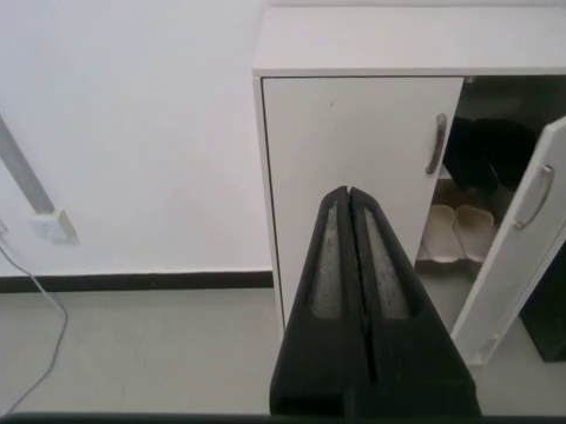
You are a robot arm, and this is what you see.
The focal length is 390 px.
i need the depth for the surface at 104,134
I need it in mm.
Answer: 762 mm.
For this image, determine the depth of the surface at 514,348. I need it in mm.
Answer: 884 mm.
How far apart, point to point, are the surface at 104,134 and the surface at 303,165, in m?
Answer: 0.469 m.
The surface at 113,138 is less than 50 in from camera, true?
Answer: Yes.
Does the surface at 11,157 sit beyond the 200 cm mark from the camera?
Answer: No.
